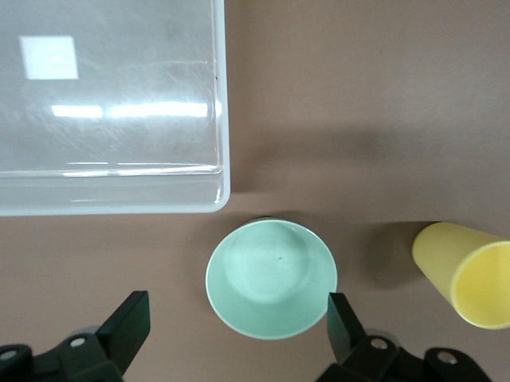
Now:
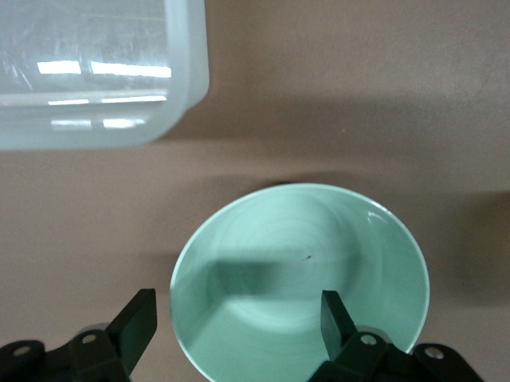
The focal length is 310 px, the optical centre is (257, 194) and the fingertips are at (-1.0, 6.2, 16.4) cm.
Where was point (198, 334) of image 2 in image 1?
[221, 302]
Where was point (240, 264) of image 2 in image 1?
[241, 263]
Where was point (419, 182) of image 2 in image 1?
[341, 217]
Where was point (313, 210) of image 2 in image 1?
[282, 231]
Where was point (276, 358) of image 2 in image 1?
[263, 316]
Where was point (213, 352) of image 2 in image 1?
[228, 312]
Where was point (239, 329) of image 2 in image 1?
[241, 301]
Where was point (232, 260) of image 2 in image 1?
[236, 261]
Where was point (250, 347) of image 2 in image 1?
[247, 310]
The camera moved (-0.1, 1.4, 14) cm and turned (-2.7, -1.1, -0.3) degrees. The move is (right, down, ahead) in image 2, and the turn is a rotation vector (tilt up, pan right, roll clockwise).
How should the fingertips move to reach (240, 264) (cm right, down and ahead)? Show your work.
In image 1: (241, 263)
Lens distortion: small, but the point shifts too little to triangulate reliably
Depth by eye ≈ 18.2 cm
Right of the camera = (x - centre x) · depth / focal length = (240 - 257) · 18.2 / 310 = -1.0 cm
Down from the camera = (y - centre y) · depth / focal length = (264 - 194) · 18.2 / 310 = 4.1 cm
Offset = (right, down, depth) - fingertips = (-1.0, 4.1, 18.2) - (-1.0, 6.2, 16.4) = (0.0, -2.1, 1.8) cm
Between the fingers? no
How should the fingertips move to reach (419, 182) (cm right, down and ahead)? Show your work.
In image 1: (341, 217)
Lens distortion: small
Corrected for the turn = (341, 217) rotated by (2.7, 1.1, 0.3) degrees = (347, 203)
Shift in x = 347 - 419 = -72 px
Pixels from centre = 347 - 257 = 90 px
Depth = (focal length · move right - pixels from centre · move ahead) / shift = (310 · (-0.1) - 90 · 14) / (-72) = (-31 - 1260) / (-72) = -1291 / (-72) = 17.9 cm
Right of the camera = (x - centre x) · depth / focal length = (419 - 257) · 17.9 / 310 = 9.4 cm
Down from the camera = (y - centre y) · depth / focal length = (182 - 194) · 17.9 / 310 = -0.7 cm
Offset = (right, down, depth) - fingertips = (9.4, -0.7, 17.9) - (-1.0, 6.2, 16.4) = (10.4, -6.9, 1.5) cm
Between the fingers? no
